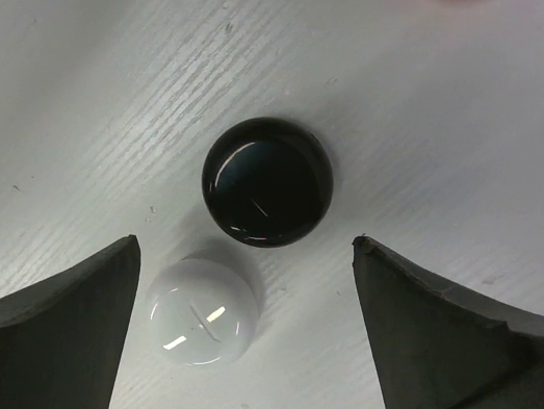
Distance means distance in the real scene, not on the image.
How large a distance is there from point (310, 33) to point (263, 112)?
3.3 centimetres

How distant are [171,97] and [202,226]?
0.054 metres

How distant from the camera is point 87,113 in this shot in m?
0.165

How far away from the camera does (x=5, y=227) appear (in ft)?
0.609

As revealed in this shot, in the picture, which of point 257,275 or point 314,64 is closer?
point 314,64

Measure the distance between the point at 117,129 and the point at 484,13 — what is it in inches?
5.58

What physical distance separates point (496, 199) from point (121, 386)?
0.192 m

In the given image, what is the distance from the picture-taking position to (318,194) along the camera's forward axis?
0.145m

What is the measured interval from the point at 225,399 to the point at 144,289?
0.066 m

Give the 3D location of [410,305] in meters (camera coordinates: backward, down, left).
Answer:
(-0.100, 0.024, -0.033)

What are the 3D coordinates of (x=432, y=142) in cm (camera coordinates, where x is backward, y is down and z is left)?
(-15.1, -2.3, -5.8)

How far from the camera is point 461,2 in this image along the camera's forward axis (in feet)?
0.450

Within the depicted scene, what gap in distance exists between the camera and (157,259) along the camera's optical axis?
0.179 meters

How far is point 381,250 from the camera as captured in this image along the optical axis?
0.129m

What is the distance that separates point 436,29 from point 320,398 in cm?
16.0

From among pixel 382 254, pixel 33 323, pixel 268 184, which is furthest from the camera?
pixel 268 184

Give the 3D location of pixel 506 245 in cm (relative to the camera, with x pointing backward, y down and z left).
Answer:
(-15.8, 1.5, -8.9)

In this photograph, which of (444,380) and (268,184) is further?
(268,184)

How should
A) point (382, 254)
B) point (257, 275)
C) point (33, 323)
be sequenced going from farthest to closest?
point (257, 275) → point (382, 254) → point (33, 323)

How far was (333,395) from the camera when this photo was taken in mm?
187

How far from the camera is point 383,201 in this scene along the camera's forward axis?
0.159 meters

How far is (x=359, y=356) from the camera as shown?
0.179 m

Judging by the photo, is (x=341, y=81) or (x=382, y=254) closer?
(x=382, y=254)
